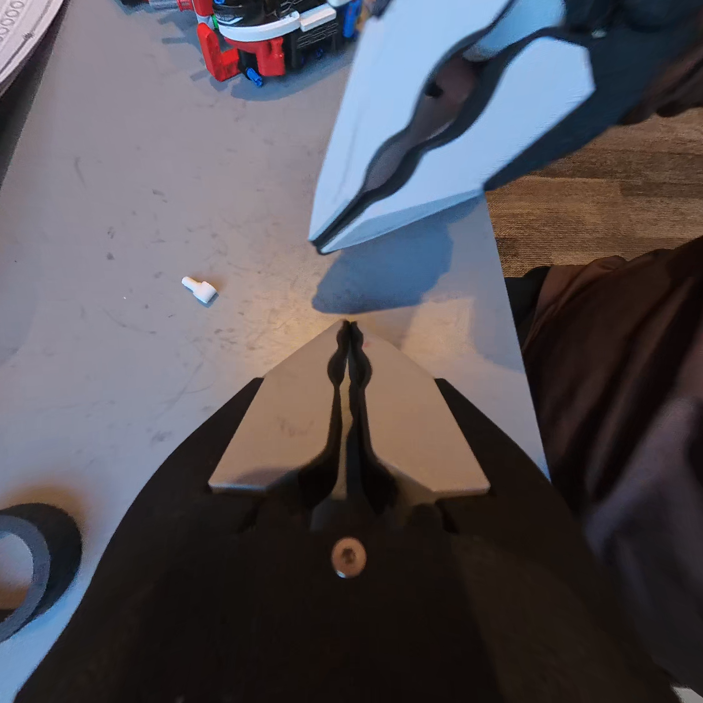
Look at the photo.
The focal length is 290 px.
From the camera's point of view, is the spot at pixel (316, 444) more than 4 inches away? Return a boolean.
false
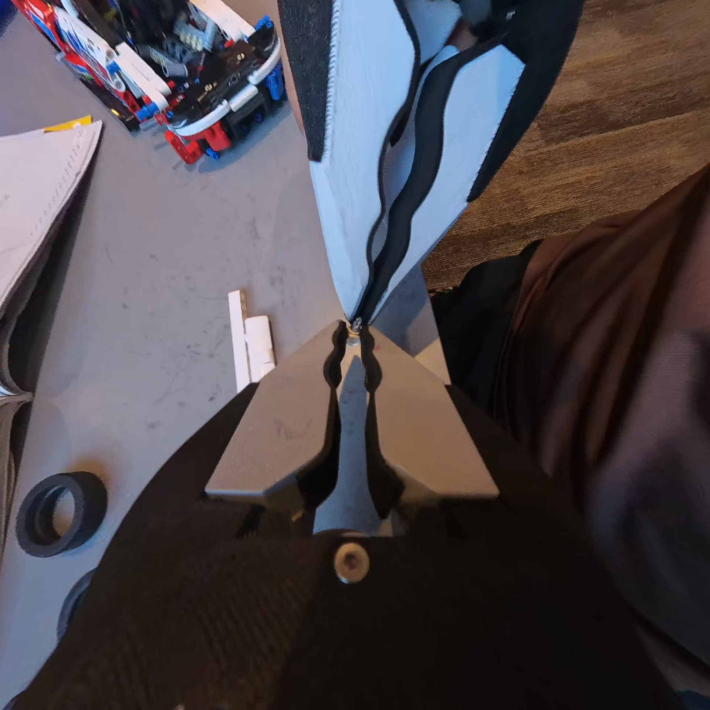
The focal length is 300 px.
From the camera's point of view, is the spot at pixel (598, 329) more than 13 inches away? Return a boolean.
false
